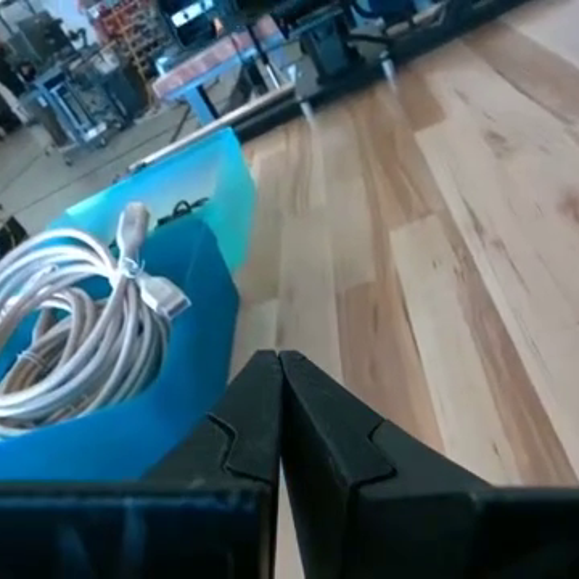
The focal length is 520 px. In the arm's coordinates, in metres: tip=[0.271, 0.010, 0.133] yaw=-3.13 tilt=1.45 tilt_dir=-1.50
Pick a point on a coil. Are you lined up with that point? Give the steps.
Coil: at (47, 328)
Spot straight below the gripper: below the image
Offset right in the image ≈ -0.215 m
Offset up in the image ≈ 0.272 m
Image right, in the arm's axes = (cos(yaw), sin(yaw)) = (cos(-3.13), sin(-3.13)) = (-1.000, -0.012)
Image up, in the arm's axes = (-sin(yaw), cos(yaw)) = (0.012, -1.000)
Move = offset right × image right + offset up × image up = -0.215 × (-1.000, -0.012) + 0.272 × (0.012, -1.000) = (0.218, -0.269) m
New position = tip + move = (0.271, 0.010) + (0.218, -0.269) = (0.489, -0.259) m
Length of the move = √(0.218² + (-0.269)²) = 0.346 m
Lined up (within 0.02 m)? 0.346 ≥ 0.02, so no
